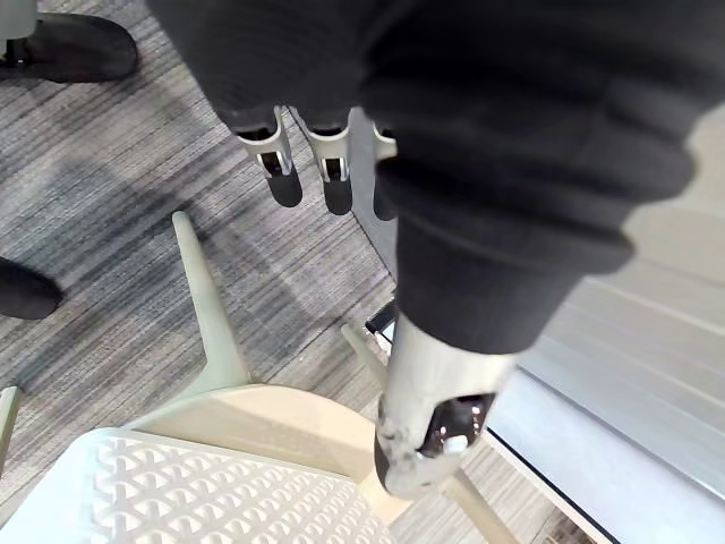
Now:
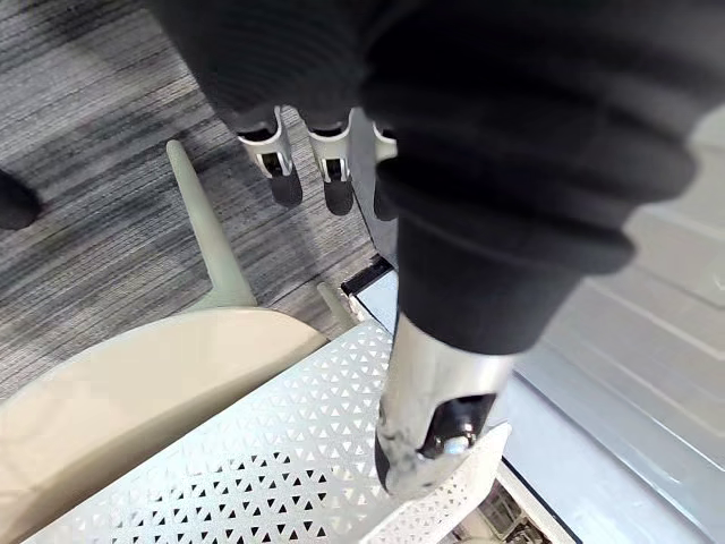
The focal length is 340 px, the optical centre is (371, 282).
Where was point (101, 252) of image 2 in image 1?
[122, 329]
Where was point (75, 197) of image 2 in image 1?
[91, 281]
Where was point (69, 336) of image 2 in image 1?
[101, 416]
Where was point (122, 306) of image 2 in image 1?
[149, 379]
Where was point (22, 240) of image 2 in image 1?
[45, 330]
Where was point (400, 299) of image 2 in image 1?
on the gripper
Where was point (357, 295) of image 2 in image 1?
[383, 332]
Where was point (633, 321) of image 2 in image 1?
[701, 340]
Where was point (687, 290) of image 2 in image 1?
out of view
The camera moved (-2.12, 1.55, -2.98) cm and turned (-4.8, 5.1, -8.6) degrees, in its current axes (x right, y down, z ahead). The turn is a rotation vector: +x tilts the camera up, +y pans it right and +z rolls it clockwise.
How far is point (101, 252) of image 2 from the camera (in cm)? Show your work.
Match in image 1: (122, 329)
Lens distortion: small
Without the rotation = (122, 329) rotated by (4.8, -5.1, 8.6) degrees = (71, 260)
Shift in x = 71 - 101 = -30 px
Pixels from centre = 71 - 371 = -300 px
Depth = (focal length × move right - pixels from centre × move ahead) / shift = (340 × (-2.12) - (-300) × (-2.98)) / (-30) = (-720.8 - 894) / (-30) = -1614.8 / (-30) = 53.8 cm
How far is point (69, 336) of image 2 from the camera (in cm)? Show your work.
Match in image 1: (101, 416)
Lens distortion: small
Without the rotation = (101, 416) rotated by (4.8, -5.1, 8.6) degrees = (39, 348)
Shift in x = 39 - 69 = -30 px
Pixels from centre = 39 - 371 = -332 px
Depth = (focal length × move right - pixels from centre × move ahead) / shift = (340 × (-2.12) - (-332) × (-2.98)) / (-30) = (-720.8 - 989.36) / (-30) = -1710.16 / (-30) = 57.0 cm
